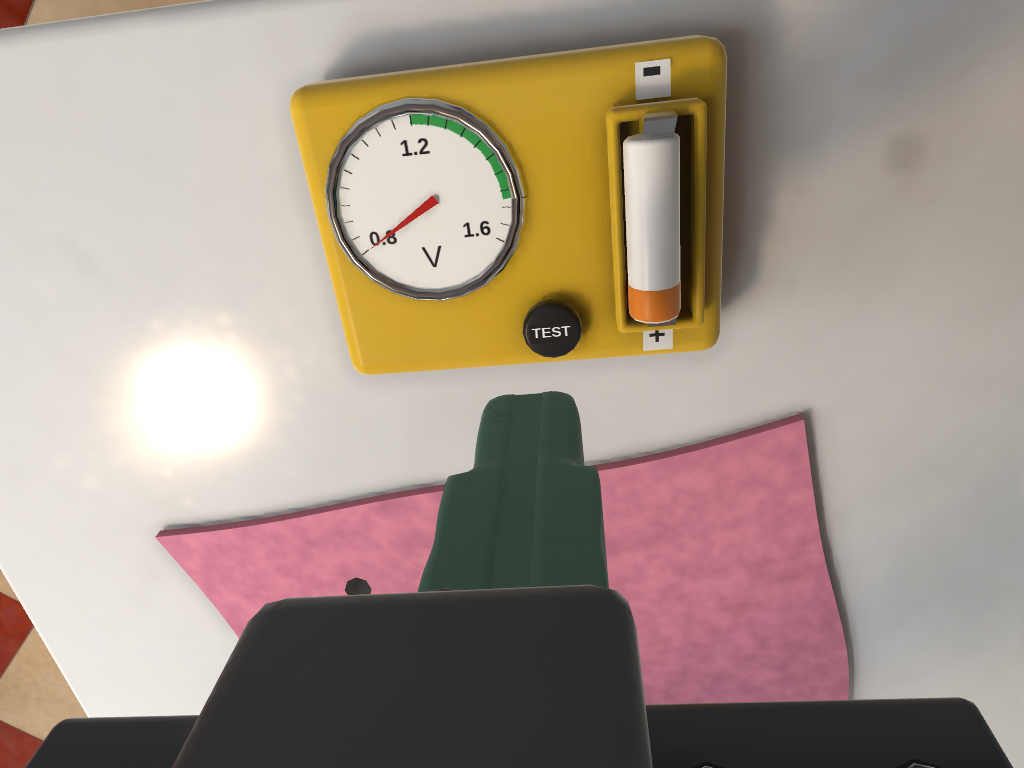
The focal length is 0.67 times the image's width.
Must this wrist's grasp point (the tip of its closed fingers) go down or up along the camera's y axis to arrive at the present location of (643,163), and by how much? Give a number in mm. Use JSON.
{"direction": "up", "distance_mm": 69}

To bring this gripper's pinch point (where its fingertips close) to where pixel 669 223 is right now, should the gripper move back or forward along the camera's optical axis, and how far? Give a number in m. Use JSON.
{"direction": "forward", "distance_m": 0.022}

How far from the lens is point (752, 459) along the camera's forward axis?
25.5 cm

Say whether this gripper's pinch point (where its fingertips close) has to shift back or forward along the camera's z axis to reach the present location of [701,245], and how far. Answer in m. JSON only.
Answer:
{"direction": "forward", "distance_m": 0.034}

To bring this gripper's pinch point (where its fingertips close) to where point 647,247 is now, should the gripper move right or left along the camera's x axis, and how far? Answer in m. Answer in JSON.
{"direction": "right", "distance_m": 0.030}

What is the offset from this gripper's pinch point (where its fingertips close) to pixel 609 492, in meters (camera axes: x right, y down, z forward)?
(0.032, 0.027, 0.108)

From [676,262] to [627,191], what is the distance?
2.3 centimetres

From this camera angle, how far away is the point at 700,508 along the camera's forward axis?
0.874 feet

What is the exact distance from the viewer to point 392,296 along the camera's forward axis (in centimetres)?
21.4

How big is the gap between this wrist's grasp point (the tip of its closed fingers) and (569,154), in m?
0.085

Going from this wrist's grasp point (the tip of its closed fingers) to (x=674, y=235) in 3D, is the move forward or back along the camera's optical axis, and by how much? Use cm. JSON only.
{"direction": "forward", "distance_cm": 2.5}

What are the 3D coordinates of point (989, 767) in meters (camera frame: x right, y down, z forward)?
(0.041, 0.033, 0.059)

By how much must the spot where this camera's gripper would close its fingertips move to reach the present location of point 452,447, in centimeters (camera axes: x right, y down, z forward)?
(-2.8, 1.0, 11.0)

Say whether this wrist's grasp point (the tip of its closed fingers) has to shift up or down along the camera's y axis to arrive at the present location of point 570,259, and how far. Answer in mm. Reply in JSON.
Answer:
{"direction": "up", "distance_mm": 51}

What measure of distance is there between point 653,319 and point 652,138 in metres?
0.047

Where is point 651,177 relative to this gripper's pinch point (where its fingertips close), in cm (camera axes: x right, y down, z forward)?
(2.9, -6.6, 1.6)

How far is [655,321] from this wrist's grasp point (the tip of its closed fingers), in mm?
57

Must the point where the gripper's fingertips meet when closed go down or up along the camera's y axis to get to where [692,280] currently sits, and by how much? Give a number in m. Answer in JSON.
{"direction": "up", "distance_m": 0.044}

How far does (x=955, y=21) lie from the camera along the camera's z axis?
0.626 feet

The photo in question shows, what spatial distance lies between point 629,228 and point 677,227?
12 millimetres
